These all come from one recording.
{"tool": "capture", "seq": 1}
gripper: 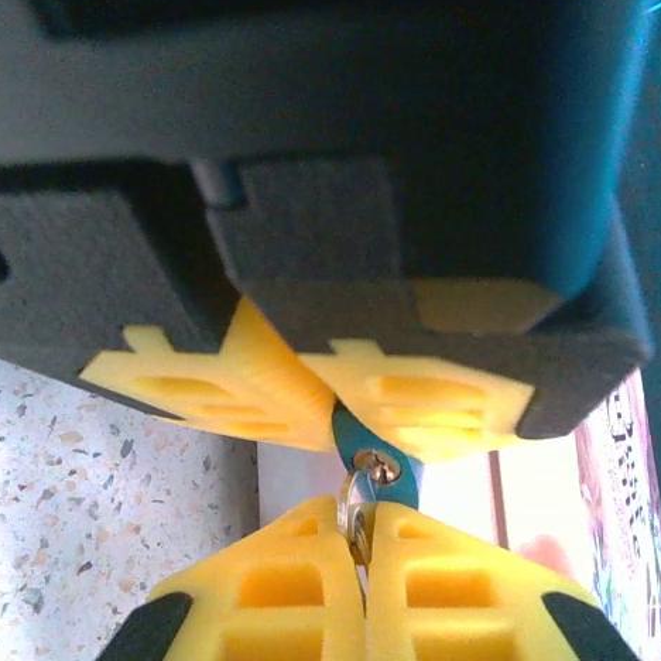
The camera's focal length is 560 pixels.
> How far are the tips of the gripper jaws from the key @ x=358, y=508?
1.2 cm
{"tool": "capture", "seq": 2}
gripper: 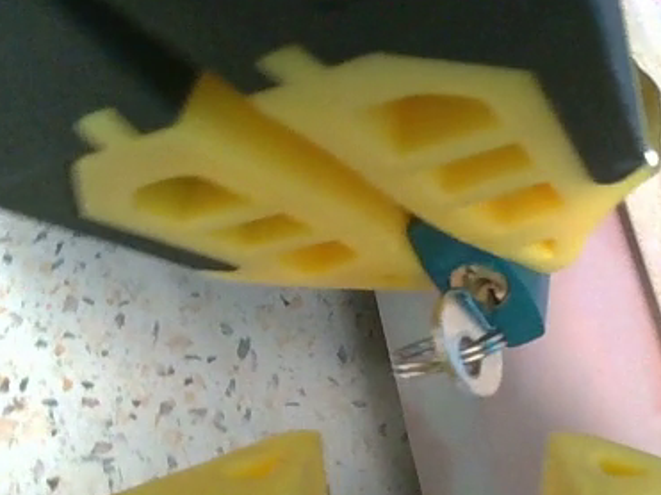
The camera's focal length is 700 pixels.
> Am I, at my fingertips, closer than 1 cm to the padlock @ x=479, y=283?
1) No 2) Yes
1
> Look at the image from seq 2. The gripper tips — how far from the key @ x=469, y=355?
1.7 cm
